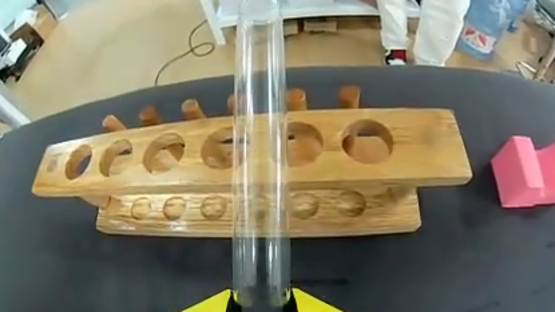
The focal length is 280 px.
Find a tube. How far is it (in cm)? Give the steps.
Pixel: (262, 236)
Edge pixels: (233, 228), (288, 228)
Apparent span = 288 - 233 = 55 px
Actual span ≈ 1.9 cm
Distance from the camera = focal length * actual span / apparent span = 280 * 1.9 / 55 = 9.7 cm
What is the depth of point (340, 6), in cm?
117.9
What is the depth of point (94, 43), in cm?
185.6
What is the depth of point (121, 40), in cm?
174.6
